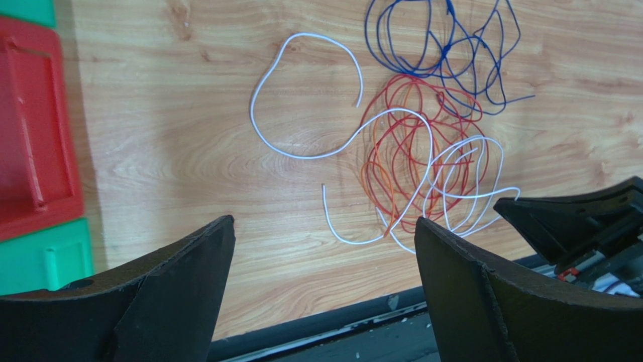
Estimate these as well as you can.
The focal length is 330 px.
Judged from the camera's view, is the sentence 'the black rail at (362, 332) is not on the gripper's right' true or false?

False.

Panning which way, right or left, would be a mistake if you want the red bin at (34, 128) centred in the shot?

Right.

